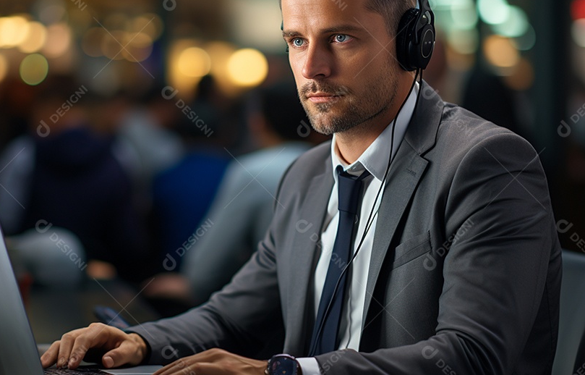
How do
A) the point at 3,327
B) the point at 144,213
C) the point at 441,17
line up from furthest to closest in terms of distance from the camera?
the point at 441,17
the point at 144,213
the point at 3,327

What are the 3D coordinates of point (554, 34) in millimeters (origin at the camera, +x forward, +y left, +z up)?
(3852, -1286, 751)

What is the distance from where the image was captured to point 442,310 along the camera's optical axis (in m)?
1.17

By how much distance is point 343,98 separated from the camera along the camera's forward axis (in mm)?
1400

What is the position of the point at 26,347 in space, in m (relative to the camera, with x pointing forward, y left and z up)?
(0.97, 0.34, -0.20)

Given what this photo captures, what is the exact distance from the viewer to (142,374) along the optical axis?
120 centimetres

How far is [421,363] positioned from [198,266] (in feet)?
5.76

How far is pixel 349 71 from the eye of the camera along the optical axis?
4.55ft

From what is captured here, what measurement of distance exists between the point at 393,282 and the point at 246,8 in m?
6.89

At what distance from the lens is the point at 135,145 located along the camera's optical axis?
6.36 m

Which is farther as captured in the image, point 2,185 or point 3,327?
point 2,185

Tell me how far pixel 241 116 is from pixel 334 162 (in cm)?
579

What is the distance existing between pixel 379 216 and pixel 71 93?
3.07 m

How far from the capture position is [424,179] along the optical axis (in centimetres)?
132

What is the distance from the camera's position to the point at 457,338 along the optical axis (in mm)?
1101

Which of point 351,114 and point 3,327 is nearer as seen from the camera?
point 3,327

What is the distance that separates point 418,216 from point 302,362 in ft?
1.19

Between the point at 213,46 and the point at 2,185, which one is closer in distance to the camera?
the point at 2,185

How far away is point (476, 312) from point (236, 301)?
1.87 feet

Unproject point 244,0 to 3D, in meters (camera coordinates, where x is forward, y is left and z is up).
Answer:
(7.80, 0.49, 1.89)

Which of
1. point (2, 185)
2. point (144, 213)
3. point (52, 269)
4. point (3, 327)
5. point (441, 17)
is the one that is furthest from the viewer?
point (441, 17)

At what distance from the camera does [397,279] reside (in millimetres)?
1278

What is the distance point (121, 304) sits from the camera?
2219 millimetres
